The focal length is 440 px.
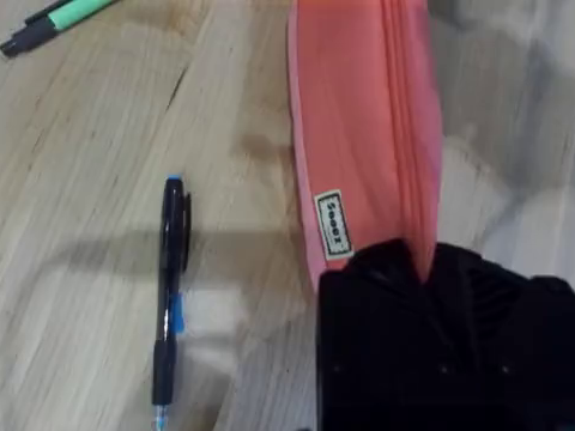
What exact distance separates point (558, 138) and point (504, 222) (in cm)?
8.2

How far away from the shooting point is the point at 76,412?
0.792 feet

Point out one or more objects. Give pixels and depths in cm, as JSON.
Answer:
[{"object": "bag", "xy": [367, 133], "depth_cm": 19.6}]

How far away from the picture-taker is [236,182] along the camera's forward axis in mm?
276

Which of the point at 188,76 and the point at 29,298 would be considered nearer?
the point at 29,298

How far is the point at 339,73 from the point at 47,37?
186 millimetres

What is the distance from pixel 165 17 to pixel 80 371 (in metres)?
0.222

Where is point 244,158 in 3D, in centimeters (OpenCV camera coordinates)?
(-2.7, -3.6, 27.9)

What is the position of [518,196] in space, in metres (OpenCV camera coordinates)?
(0.164, -0.013, 0.303)

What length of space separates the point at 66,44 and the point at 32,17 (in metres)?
0.022

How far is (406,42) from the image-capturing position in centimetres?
19.1

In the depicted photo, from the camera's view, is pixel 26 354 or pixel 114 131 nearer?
pixel 26 354

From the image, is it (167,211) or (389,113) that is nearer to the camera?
(389,113)

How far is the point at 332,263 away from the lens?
0.214 meters

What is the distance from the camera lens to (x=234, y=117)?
283 millimetres

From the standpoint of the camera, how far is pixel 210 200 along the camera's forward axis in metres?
0.272

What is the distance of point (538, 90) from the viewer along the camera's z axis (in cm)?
32.1

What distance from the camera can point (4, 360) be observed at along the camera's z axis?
0.792ft
